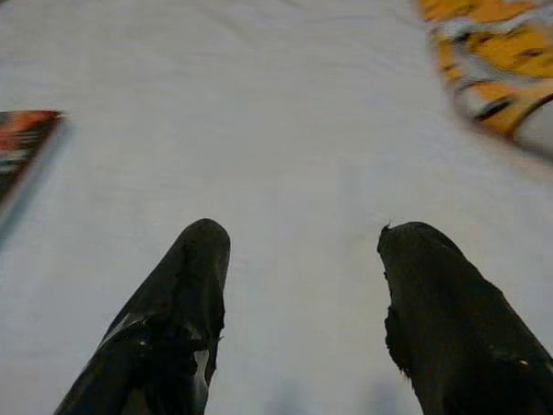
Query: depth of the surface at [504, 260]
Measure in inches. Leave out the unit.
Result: 10.6
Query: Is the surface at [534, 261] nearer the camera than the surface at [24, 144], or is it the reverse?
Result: surface at [534, 261]
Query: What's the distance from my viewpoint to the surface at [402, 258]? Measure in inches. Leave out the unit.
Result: 3.5
